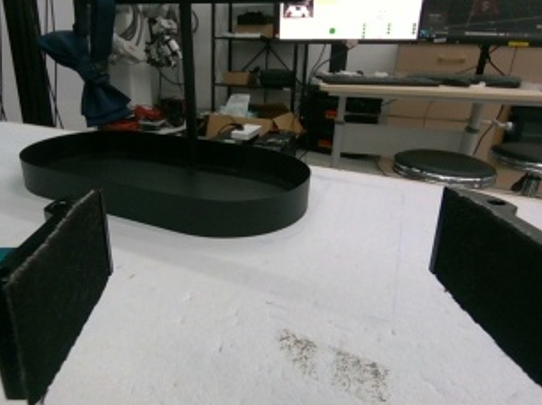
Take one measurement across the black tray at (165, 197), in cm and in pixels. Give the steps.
True span ≈ 25.2 cm
Edges: (22, 164), (306, 201)
Span in the image = sqrt((306 - 22)^2 + (201 - 164)^2) = 286 px
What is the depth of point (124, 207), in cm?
30.4
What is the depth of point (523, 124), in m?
2.032
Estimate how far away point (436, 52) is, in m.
2.169
